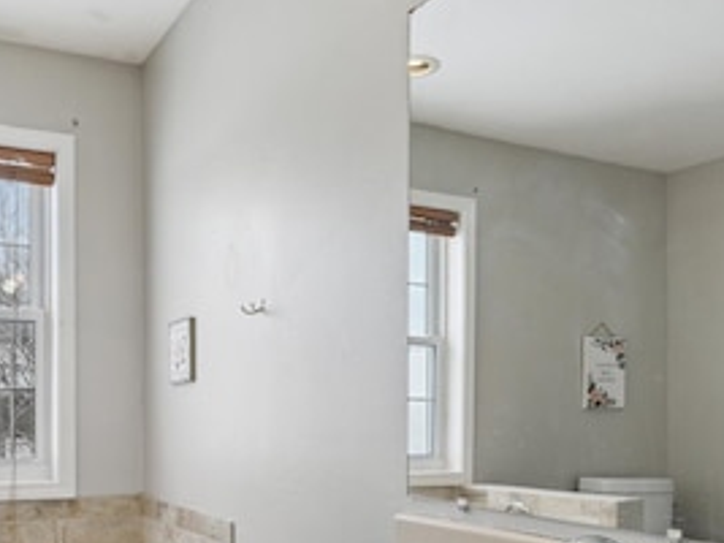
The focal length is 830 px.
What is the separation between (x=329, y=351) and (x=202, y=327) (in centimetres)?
84

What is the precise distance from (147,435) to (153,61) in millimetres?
1449

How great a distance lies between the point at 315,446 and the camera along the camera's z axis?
6.46ft

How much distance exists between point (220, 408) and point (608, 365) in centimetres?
141

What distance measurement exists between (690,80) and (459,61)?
0.47 metres

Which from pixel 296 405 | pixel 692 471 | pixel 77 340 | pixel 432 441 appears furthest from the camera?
pixel 77 340

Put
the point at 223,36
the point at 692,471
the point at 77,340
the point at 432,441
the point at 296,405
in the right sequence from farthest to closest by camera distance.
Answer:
the point at 77,340
the point at 223,36
the point at 296,405
the point at 432,441
the point at 692,471

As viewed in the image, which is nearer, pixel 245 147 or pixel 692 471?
pixel 692 471

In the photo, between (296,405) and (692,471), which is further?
(296,405)

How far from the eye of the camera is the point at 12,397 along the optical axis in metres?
3.04

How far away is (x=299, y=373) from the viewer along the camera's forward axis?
205 cm

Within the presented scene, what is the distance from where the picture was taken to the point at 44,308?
10.3 ft

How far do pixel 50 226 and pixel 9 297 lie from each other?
1.04 ft

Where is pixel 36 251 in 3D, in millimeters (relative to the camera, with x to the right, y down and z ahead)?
(-1279, -76, 3173)

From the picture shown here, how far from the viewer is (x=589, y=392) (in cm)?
138

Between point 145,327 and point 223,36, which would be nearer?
point 223,36

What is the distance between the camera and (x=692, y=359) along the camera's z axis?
1250mm

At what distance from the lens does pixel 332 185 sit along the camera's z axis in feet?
6.50

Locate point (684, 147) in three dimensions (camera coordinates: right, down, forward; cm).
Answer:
(47, -17, 131)

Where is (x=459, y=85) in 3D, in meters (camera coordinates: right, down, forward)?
(0.18, -0.34, 1.65)

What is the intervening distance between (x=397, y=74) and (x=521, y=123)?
34 cm

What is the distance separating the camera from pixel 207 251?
8.69 ft

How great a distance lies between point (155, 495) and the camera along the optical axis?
2994 millimetres
